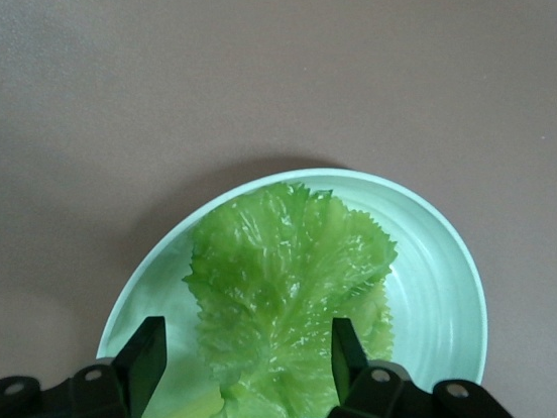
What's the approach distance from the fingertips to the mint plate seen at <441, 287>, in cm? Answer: 4.7 centimetres
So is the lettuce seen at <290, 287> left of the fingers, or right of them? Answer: right
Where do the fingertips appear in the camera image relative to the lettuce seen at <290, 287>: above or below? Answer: below
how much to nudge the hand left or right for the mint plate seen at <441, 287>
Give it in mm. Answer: 101 millimetres right
